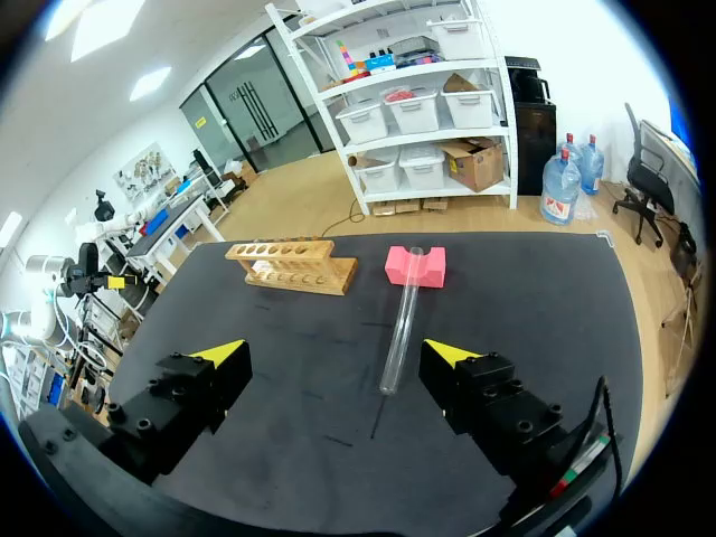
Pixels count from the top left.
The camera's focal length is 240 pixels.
Report the depth value at the surface at [275, 417]. I need it in m. Just the number. 0.26
Is the surface at [200, 186] nearer the camera than the surface at [349, 60], or is it the reverse? surface at [349, 60]
Compare the surface at [396, 228] with the surface at [184, 191]: which one is closer to the camera? surface at [396, 228]
Looking at this photo, what's the depth of the surface at [169, 165]? I need it in m. Just the number. 3.48
What's the depth of the surface at [545, 255] in this frame? I need it in m. Just the number. 0.27
